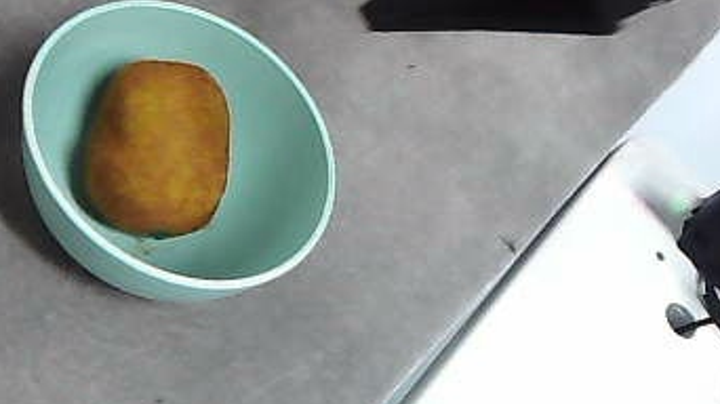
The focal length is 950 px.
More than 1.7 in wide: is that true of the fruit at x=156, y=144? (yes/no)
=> yes
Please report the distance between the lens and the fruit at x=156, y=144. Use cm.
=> 35.2 cm
